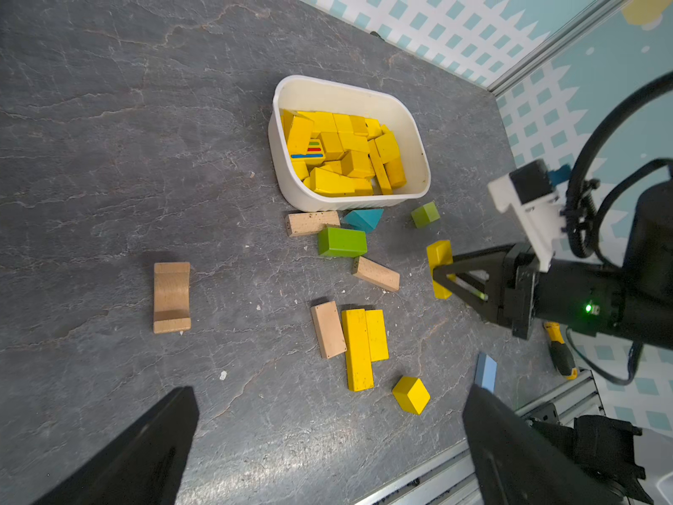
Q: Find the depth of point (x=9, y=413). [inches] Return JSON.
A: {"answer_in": 8.0}
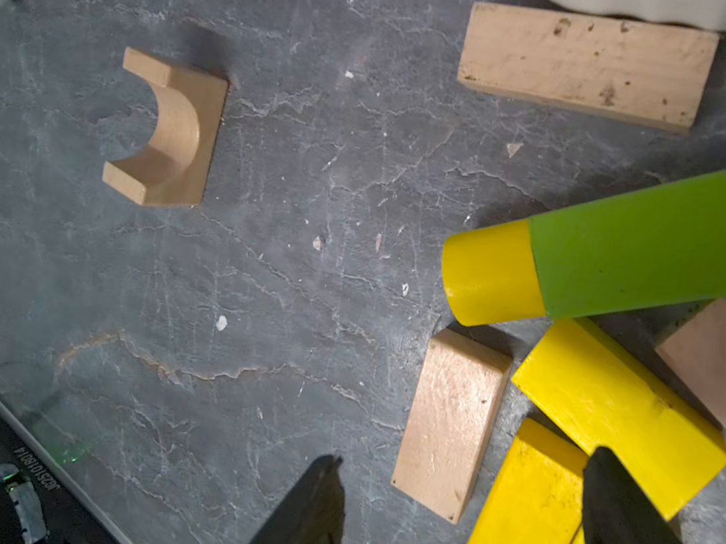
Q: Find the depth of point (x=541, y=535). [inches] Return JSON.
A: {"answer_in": 5.7}
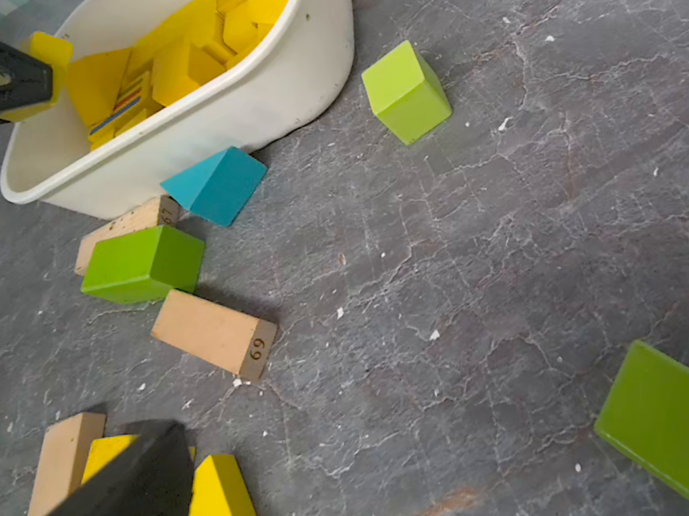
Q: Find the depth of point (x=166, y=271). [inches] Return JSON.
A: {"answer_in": 12.8}
